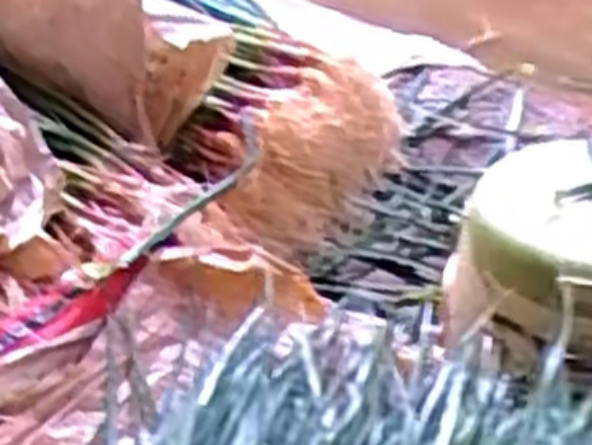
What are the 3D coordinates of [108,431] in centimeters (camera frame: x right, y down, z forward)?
(-16.1, 18.0, 95.0)

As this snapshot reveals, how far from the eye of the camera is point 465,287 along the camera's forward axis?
41.37 inches

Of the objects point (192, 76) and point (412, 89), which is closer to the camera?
point (192, 76)

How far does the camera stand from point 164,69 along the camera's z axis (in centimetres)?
131.5

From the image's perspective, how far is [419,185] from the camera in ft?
4.648

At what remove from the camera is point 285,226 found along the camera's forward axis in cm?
129.5

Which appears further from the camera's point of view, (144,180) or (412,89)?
(412,89)

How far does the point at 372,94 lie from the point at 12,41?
0.459m

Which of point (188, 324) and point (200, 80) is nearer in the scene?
point (188, 324)

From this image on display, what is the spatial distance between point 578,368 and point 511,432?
0.512 ft

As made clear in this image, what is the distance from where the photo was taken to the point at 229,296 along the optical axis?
1.061 metres

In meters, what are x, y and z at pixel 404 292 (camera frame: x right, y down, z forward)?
(0.118, 0.076, 1.235)

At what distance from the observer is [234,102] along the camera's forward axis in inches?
51.32

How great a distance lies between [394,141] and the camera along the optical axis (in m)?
1.476

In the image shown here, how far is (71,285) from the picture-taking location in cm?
103.3

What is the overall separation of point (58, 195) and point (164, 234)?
0.121 meters

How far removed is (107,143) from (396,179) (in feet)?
1.284

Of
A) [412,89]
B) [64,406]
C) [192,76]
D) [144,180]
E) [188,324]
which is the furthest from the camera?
[412,89]

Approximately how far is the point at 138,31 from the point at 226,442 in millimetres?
563

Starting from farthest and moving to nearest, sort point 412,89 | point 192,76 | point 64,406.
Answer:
point 412,89, point 192,76, point 64,406

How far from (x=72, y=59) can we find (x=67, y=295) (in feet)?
1.409

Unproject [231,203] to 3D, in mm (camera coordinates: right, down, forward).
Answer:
(-74, -21, 1280)

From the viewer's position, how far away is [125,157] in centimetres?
121.1
